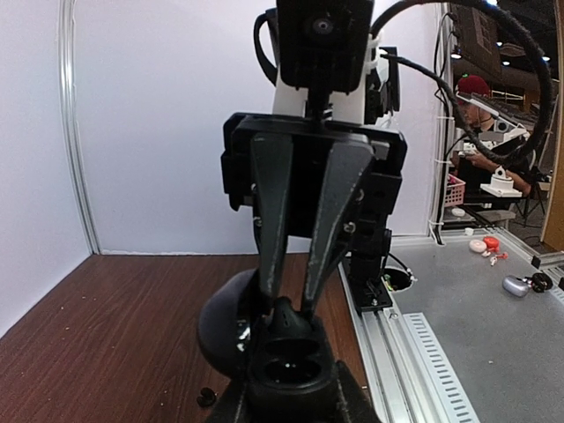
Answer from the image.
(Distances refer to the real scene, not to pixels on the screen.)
[request] What's the length of the vector from the spot at pixel (x=401, y=345) to the spot at pixel (x=425, y=324)?
[reply] Estimated: 7.0 centimetres.
[request] distance between the spot at pixel (x=114, y=130) and the spot at pixel (x=95, y=276)?
[reply] It comes to 39.0 centimetres.
[request] How far is the spot at pixel (x=401, y=345) from me, looking through this camera?
[reply] About 41.2 centimetres from the camera.
[request] Which is farther away in this picture, the spot at pixel (x=95, y=276) or the spot at pixel (x=425, y=324)?
[reply] It's the spot at pixel (x=95, y=276).
[request] Is it the spot at pixel (x=114, y=130) or the spot at pixel (x=293, y=72) that's farther from the camera?
[reply] It's the spot at pixel (x=114, y=130).
